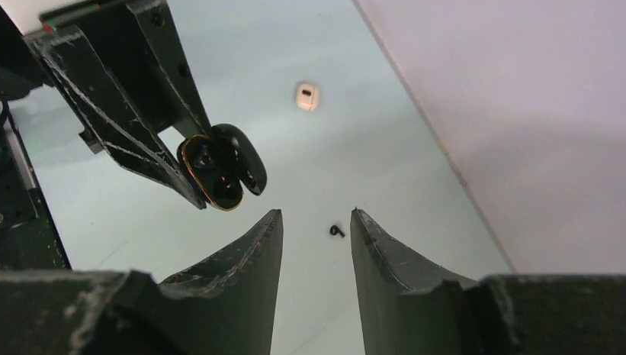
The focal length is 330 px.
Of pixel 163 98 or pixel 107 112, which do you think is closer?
pixel 107 112

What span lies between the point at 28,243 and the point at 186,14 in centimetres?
46.4

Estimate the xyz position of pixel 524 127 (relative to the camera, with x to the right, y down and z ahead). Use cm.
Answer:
(39.0, -9.3, 59.4)

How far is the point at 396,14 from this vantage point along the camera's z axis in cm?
73.8

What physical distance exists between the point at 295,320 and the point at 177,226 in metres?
0.233

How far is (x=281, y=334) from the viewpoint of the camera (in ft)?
1.642

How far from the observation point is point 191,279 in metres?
0.072

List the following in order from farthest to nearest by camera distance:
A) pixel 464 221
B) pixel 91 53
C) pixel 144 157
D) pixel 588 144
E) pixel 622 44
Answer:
1. pixel 464 221
2. pixel 588 144
3. pixel 622 44
4. pixel 144 157
5. pixel 91 53

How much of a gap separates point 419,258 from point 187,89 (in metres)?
0.186

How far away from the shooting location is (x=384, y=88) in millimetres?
744

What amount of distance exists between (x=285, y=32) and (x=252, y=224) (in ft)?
1.372

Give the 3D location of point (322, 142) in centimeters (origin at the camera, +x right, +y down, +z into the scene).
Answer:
(1.8, -6.8, 63.7)

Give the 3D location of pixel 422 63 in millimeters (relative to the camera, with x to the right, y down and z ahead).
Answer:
(246, -254, 727)

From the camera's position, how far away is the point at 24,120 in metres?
0.475

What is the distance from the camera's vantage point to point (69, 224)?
453mm

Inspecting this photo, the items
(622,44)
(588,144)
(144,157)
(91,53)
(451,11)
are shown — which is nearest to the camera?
(91,53)

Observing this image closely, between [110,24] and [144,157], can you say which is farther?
[144,157]

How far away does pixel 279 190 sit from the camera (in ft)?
1.886

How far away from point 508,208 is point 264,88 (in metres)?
0.557

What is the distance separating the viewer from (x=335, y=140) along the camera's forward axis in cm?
64.9

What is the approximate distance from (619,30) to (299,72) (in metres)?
0.508

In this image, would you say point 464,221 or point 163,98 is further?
point 464,221

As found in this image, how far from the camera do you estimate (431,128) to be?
75.6cm
